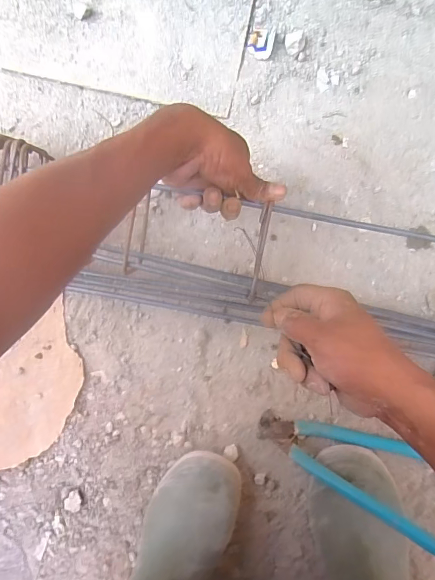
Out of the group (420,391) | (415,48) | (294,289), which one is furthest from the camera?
(415,48)

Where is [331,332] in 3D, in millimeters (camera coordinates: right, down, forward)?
(82, 31, 279)

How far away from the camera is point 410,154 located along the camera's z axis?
0.441 metres

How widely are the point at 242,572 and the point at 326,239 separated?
1.407ft

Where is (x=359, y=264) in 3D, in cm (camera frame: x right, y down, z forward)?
(16.8, -3.0, 45.9)

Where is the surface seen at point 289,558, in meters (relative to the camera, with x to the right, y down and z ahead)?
(0.090, 0.333, 0.482)

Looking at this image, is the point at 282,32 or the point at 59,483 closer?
the point at 282,32

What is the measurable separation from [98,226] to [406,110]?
38.5 centimetres

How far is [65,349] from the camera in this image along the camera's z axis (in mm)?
510

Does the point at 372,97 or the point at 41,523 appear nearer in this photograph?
the point at 372,97

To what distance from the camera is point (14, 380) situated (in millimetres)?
511

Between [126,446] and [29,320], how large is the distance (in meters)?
0.322

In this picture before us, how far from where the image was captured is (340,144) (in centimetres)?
45.5

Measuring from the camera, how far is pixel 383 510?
15.26 inches

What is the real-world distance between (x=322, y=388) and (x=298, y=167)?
27.6cm

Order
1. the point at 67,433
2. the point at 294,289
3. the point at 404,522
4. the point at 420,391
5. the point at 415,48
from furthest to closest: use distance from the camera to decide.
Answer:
the point at 67,433, the point at 415,48, the point at 404,522, the point at 294,289, the point at 420,391

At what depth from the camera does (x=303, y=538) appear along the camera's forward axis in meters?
0.476

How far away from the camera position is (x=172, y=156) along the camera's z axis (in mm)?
303

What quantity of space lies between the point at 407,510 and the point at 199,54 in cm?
58.7

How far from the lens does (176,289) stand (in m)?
0.487

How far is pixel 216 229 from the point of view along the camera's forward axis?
1.591ft

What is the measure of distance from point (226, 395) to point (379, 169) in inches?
12.83

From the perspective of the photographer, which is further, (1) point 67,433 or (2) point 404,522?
(1) point 67,433
